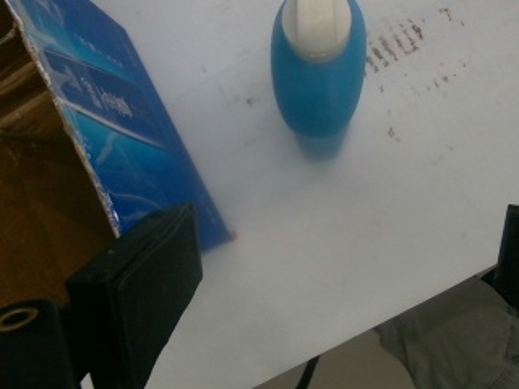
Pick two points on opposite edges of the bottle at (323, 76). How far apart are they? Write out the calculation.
Real size ~ 4.8 cm
Opposite edges: (273, 76), (362, 76)
Size in the image = 362 - 273 = 89 px
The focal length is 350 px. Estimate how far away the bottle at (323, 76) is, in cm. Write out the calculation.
Distance = focal length * real size / size in the image = 350 * 4.8 / 89 = 18.9 cm
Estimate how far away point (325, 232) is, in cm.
35.1
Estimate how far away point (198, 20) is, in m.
0.358
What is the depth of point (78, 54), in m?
0.237
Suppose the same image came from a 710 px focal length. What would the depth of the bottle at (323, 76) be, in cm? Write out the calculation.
Distance = focal length * real size / size in the image = 710 * 4.8 / 89 = 38.3 cm
